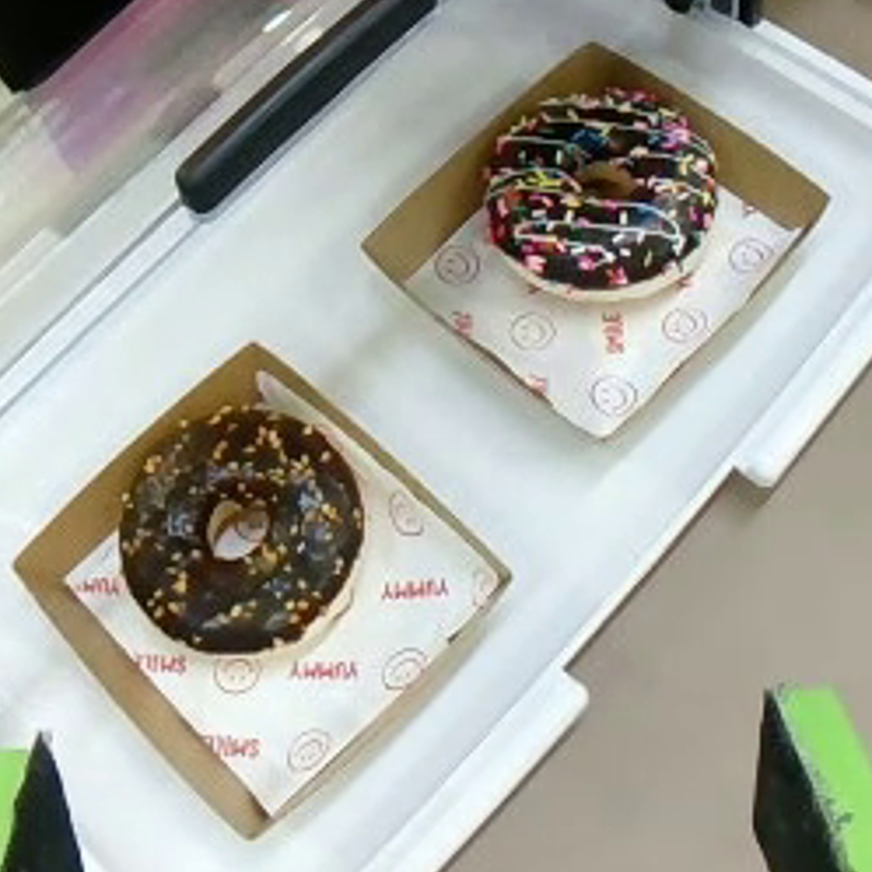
Is more or less of the brown cardboard box at pixel (85, 523) found on the photo's right half than on its left half?
(A) more
(B) less
(B)
Which side, right or left, should the arm veer to deliberately nudge the brown cardboard box at pixel (85, 523)?
(A) left
(B) right
(A)
